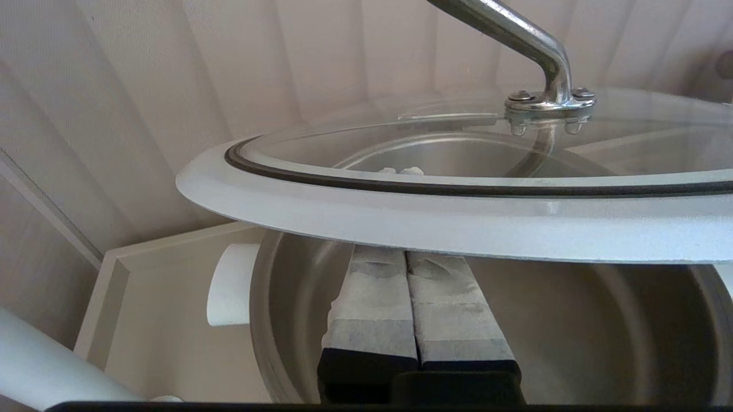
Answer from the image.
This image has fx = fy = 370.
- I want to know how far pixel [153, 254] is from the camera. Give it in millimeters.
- 451 millimeters
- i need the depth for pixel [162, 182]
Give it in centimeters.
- 43.0 centimeters
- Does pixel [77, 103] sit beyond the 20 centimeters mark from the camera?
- yes
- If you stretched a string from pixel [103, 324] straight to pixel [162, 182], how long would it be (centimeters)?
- 16.1 centimeters
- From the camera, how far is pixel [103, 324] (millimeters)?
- 390 millimeters
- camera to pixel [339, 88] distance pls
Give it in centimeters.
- 41.2 centimeters
